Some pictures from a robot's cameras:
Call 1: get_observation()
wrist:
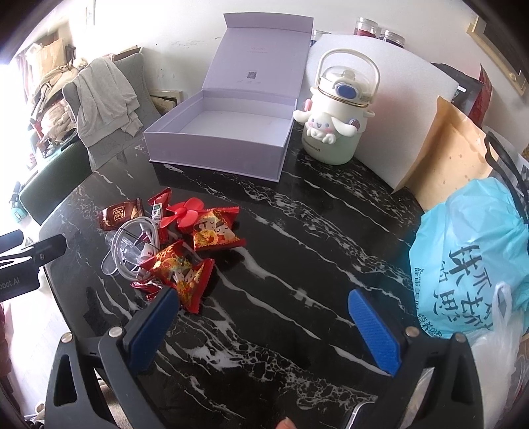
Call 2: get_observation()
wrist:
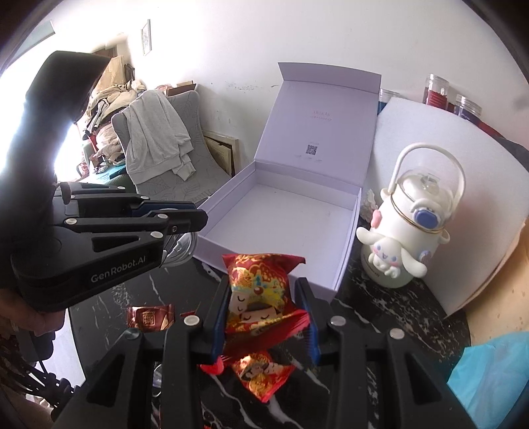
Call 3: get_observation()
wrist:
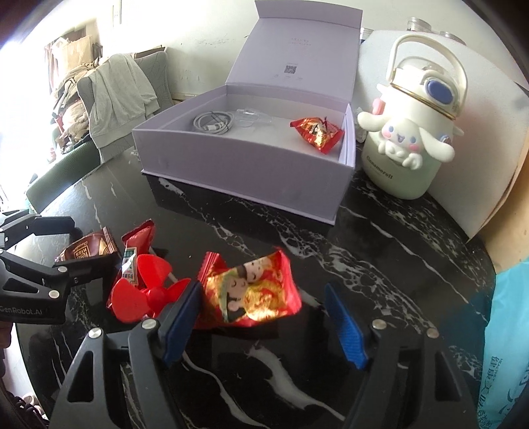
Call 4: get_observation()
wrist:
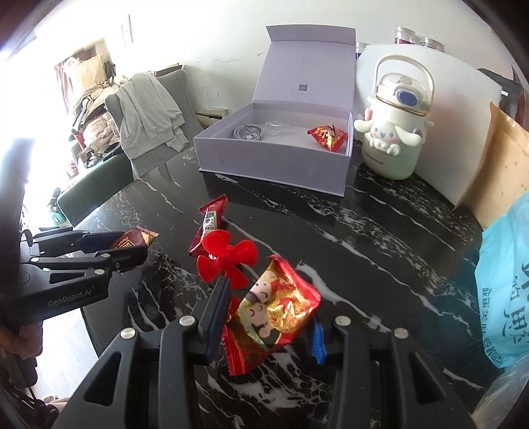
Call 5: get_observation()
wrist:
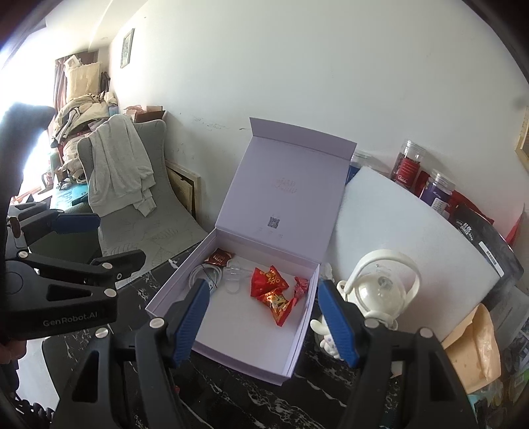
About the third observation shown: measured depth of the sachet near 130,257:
120 mm
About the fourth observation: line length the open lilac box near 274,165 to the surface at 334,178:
79 mm
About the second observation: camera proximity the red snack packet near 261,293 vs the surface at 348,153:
the red snack packet near 261,293
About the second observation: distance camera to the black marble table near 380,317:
222 mm
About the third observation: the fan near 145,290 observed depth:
105 mm
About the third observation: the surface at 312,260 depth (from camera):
149 mm
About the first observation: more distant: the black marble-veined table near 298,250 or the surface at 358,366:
the black marble-veined table near 298,250
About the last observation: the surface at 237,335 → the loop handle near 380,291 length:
224 mm
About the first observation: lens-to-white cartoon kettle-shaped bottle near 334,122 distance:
239 mm
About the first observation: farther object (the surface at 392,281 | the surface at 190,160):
the surface at 190,160
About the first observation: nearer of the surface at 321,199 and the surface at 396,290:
the surface at 396,290
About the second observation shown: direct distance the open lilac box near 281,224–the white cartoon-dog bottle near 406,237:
208 mm
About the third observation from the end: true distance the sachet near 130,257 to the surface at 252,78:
341 mm
